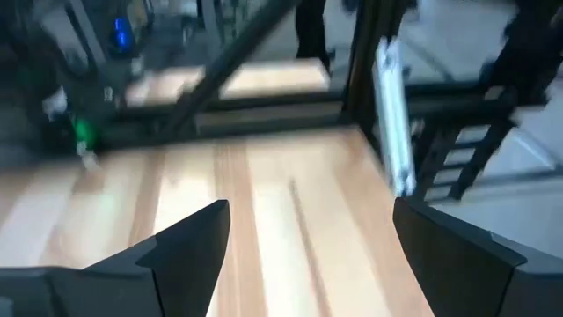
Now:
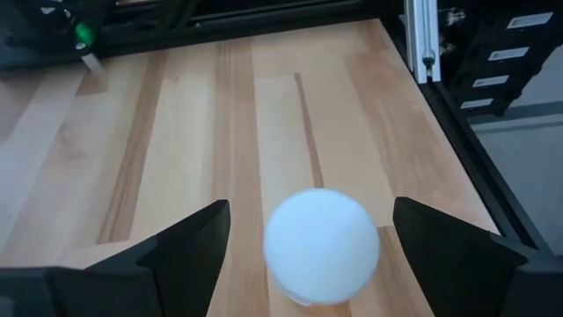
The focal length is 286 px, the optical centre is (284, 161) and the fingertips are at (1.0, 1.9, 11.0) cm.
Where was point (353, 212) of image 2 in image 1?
out of view
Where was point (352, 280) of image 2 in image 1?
out of view
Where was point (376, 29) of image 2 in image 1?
[355, 134]
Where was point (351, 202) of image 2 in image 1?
out of view
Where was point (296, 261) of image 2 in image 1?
out of view
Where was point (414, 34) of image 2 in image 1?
[390, 151]
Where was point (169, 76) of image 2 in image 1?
[168, 177]
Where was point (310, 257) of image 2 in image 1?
out of view
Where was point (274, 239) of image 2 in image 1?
out of view
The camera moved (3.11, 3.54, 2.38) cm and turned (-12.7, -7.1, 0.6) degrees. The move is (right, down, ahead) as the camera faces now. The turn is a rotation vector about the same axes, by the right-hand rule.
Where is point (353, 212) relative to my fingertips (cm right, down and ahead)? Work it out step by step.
Same point in image 1: out of view, so can't triangulate
Estimated depth: about 11.2 cm
Right of the camera = (x - centre x) * depth / focal length = (353 - 284) * 11.2 / 286 = 2.7 cm
Down from the camera = (y - centre y) * depth / focal length = (212 - 161) * 11.2 / 286 = 2.0 cm
Offset = (right, down, depth) - fingertips = (2.7, 2.0, 11.2) - (1.0, 1.9, 11.0) = (1.7, 0.1, 0.2) cm
Between the fingers? yes
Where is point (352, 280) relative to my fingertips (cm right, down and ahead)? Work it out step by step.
Same point in image 1: out of view, so can't triangulate
Estimated depth: about 9.8 cm
Right of the camera = (x - centre x) * depth / focal length = (352 - 284) * 9.8 / 286 = 2.3 cm
Down from the camera = (y - centre y) * depth / focal length = (280 - 161) * 9.8 / 286 = 4.1 cm
Offset = (right, down, depth) - fingertips = (2.3, 4.1, 9.8) - (1.0, 1.9, 11.0) = (1.3, 2.2, -1.2) cm
Between the fingers? maybe
